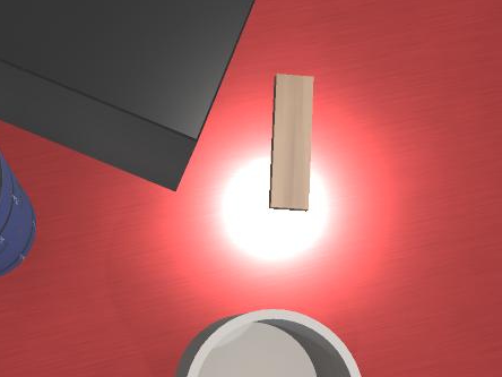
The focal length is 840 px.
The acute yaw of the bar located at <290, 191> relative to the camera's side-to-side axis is 87°.
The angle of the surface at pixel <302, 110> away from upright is 90°.
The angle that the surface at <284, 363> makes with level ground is 0°.
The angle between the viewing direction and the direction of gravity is 13°.
